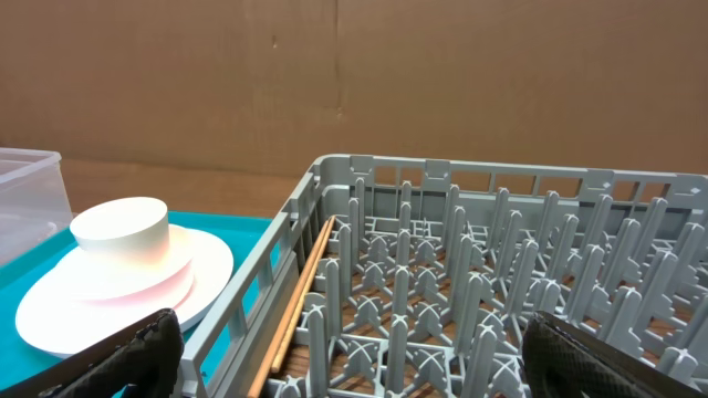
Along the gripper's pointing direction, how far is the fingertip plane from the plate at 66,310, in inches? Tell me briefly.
About 7in along the axis.

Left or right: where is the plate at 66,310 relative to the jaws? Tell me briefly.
For the plate at 66,310, it's left.

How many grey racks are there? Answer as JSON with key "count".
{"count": 1}

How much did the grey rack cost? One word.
Unknown

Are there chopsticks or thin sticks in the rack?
Yes, on its left side.

